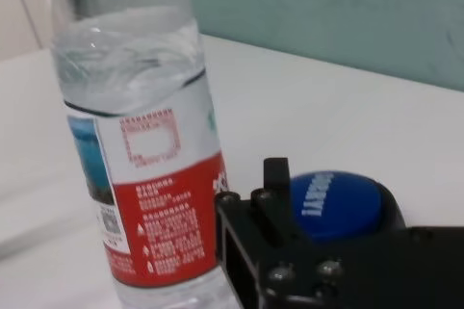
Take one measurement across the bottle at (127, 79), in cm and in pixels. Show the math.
Physical size: about 6.0 cm
Edge pixels: (63, 93), (204, 63)
Apparent size = sqrt((204 - 63)^2 + (93 - 63)^2) = 144 px
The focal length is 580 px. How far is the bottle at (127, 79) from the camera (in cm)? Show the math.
Distance from the camera = focal length * physical size / apparent size = 580 * 6.0 / 144 = 24.2 cm
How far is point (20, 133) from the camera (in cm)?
58.5
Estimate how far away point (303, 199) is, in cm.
30.8
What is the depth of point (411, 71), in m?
0.55
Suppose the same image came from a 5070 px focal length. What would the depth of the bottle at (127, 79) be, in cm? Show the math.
Distance from the camera = focal length * physical size / apparent size = 5070 * 6.0 / 144 = 211.2 cm
